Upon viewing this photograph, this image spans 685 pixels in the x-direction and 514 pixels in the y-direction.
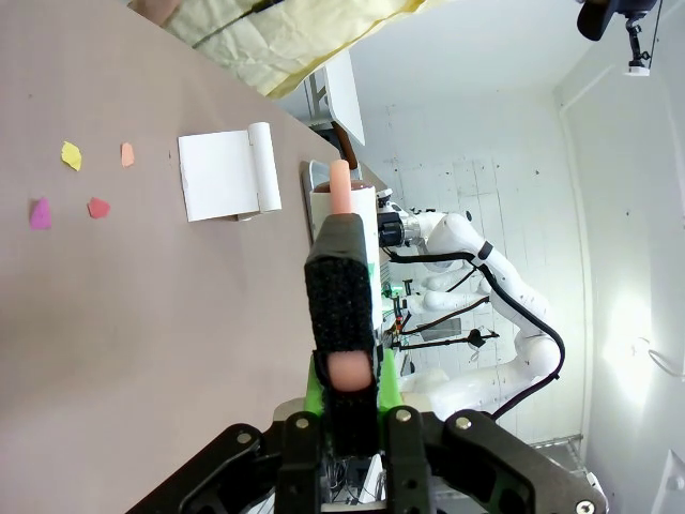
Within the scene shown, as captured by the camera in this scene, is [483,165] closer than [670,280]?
No

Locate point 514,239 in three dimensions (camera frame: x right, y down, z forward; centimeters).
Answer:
(180.1, -41.7, 397.5)

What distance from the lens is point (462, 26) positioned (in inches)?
111.57

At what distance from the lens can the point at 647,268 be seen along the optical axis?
2445 mm

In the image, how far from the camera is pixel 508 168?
395.8 cm

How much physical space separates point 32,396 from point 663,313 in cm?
328.1

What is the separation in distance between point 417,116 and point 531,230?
1866 millimetres

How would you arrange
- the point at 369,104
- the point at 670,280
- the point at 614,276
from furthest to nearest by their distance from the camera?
the point at 369,104 → the point at 614,276 → the point at 670,280

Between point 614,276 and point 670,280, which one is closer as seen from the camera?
point 670,280

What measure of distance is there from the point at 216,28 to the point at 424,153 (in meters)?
4.05

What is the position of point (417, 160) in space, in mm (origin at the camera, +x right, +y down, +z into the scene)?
(797, -1378, 4356)

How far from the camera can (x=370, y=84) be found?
12.989 feet

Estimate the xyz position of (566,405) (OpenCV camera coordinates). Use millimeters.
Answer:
(2437, 1439, 3729)

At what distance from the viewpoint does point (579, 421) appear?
12.021 ft

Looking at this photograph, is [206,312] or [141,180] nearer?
[141,180]

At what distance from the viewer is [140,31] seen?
0.33 meters

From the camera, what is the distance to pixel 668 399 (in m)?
2.08

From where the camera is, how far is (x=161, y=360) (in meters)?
0.34

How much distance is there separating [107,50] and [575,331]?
441.0cm

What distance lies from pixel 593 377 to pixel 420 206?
2769mm

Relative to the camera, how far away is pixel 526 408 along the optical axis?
12.846ft

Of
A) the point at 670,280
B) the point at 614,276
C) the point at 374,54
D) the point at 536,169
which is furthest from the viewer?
the point at 536,169

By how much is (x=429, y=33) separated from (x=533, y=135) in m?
1.69
